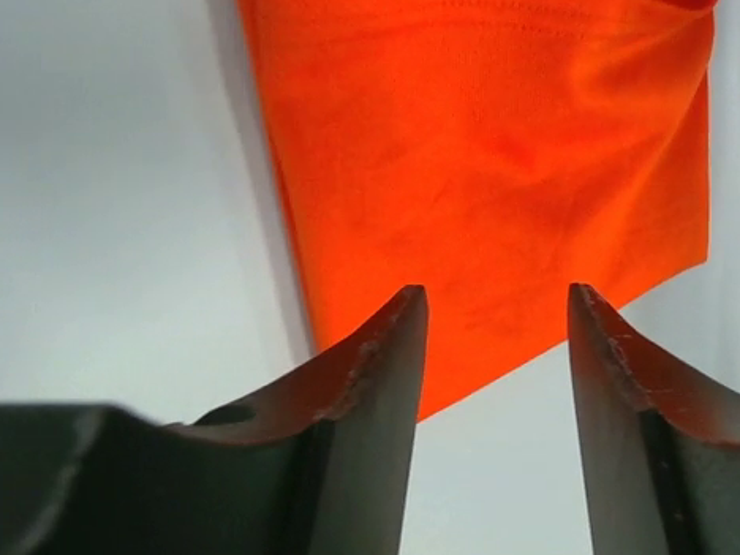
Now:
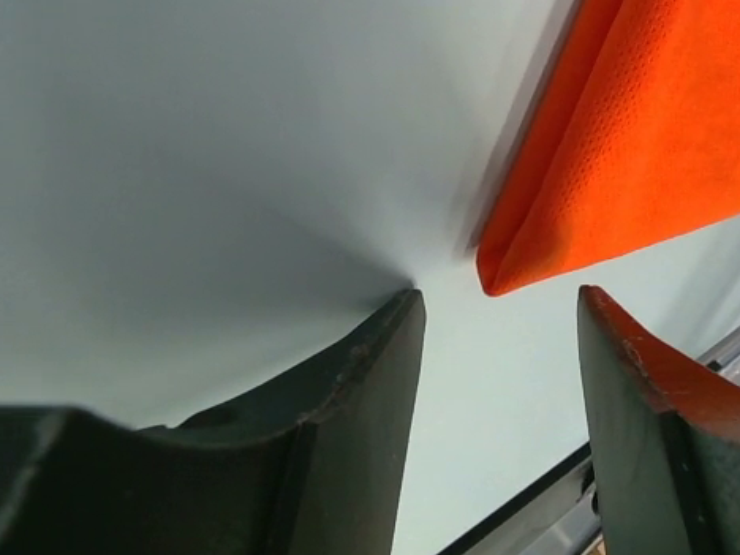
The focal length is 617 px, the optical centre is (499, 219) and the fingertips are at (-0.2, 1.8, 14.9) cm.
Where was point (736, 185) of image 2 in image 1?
[532, 329]
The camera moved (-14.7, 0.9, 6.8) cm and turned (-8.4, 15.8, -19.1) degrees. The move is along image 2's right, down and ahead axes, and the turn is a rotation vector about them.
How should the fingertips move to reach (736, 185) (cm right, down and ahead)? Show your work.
Same point in image 1: (532, 329)
Lens distortion: small
With the camera's turn undone = (532, 329) rotated by (8.4, -15.8, 19.1) degrees = (339, 217)
Shift in x = 339 - 736 = -397 px
Pixels from centre = 339 - 499 = -160 px
Depth = (focal length * move right - pixels from centre * move ahead) / shift = (617 * (-14.7) - (-160) * 6.8) / (-397) = (-9069.9 - (-1088)) / (-397) = -7981.9 / (-397) = 20.1 cm
Right of the camera = (x - centre x) * depth / focal length = (736 - 499) * 20.1 / 617 = 7.7 cm
Down from the camera = (y - centre y) * depth / focal length = (185 - 219) * 20.1 / 617 = -1.1 cm
From the fingertips = (right, down, depth) - fingertips = (7.7, -1.1, 20.1) - (-0.2, 1.8, 14.9) = (7.9, -2.9, 5.2) cm
Between the fingers? no
